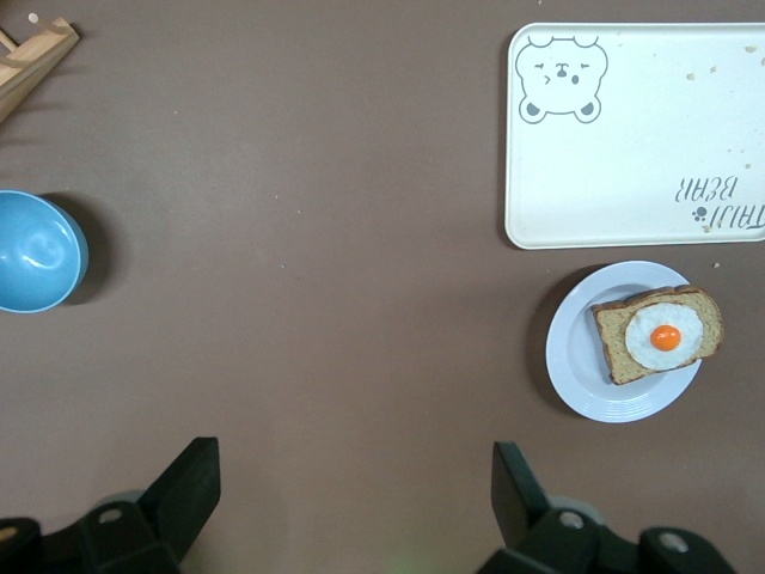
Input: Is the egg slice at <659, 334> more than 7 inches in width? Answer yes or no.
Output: no
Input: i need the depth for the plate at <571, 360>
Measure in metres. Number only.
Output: 0.61
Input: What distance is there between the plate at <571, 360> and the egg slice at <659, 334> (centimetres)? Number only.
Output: 11
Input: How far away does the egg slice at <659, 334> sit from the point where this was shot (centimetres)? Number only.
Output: 58
